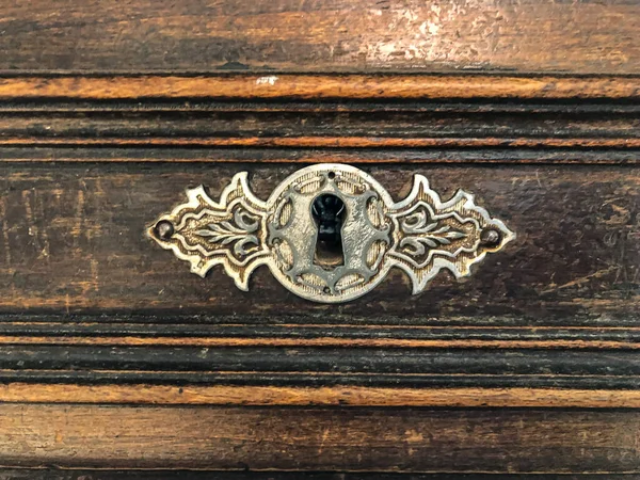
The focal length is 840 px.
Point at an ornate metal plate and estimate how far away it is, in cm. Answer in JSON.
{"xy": [331, 234], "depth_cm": 19.6}
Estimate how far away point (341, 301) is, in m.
0.20
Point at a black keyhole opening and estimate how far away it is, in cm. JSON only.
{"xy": [329, 230], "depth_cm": 19.6}
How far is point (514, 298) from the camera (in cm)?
19.9
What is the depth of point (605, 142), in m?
0.19
